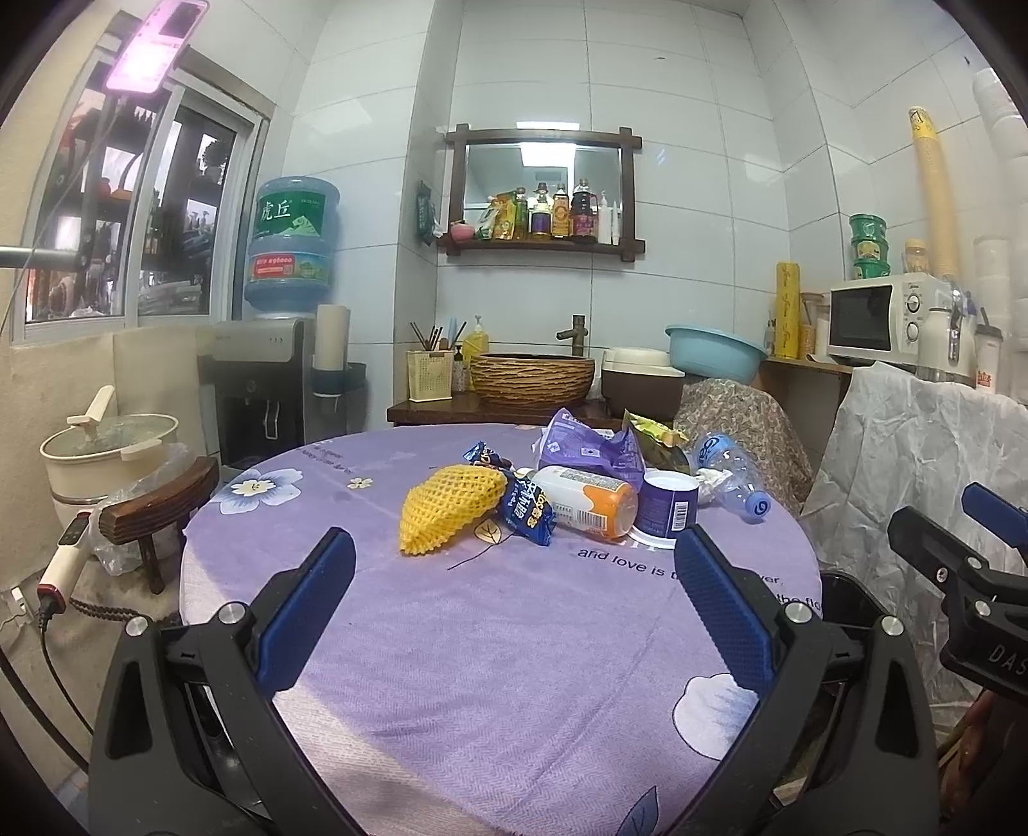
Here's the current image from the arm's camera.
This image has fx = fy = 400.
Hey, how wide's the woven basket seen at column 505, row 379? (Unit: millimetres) Approx. 136 millimetres
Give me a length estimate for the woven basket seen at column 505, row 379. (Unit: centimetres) Approx. 34.2 centimetres
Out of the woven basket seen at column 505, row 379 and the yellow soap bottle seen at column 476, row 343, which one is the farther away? The yellow soap bottle
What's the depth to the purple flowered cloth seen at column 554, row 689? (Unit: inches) Approx. 7.6 inches
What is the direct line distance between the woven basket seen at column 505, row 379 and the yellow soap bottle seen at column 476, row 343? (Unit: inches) Approx. 15.1 inches
